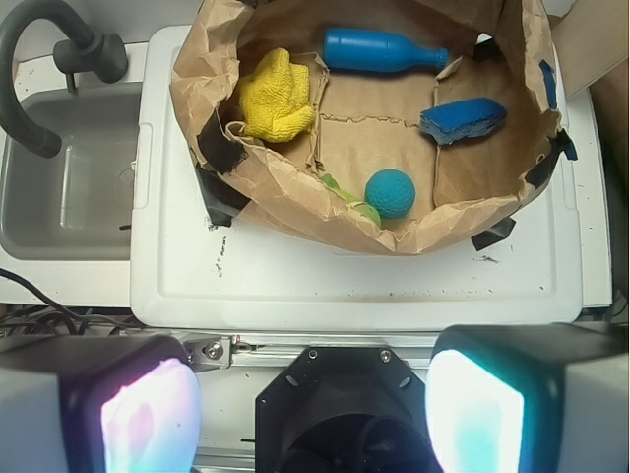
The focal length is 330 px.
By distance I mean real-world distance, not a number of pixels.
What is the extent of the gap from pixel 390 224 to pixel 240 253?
0.427ft

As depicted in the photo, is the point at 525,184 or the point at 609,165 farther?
the point at 609,165

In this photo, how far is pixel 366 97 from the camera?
11.52 inches

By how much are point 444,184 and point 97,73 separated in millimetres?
352

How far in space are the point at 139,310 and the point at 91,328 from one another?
0.216ft

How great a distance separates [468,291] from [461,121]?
14.2 centimetres

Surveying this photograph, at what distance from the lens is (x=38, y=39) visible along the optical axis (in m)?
0.33

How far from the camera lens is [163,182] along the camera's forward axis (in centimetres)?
29.9

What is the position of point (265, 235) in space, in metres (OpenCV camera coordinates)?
(-0.030, -0.006, 0.288)

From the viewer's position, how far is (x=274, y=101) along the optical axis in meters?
0.26

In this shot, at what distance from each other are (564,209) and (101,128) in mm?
481

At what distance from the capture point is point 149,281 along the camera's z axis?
0.949ft

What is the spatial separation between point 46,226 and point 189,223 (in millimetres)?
192

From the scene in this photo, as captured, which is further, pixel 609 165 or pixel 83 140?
pixel 83 140

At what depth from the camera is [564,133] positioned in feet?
0.53

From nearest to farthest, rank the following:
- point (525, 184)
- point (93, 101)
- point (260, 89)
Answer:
point (525, 184)
point (260, 89)
point (93, 101)

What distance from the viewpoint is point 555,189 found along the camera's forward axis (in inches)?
11.17

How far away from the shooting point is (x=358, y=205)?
250 millimetres

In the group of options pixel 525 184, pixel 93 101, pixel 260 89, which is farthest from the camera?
pixel 93 101

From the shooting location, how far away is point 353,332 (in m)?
0.28

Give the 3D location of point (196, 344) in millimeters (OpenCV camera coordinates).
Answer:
(-87, 87, 272)

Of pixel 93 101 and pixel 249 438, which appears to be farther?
pixel 93 101

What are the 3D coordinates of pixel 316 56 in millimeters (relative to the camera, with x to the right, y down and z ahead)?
(16, -170, 294)
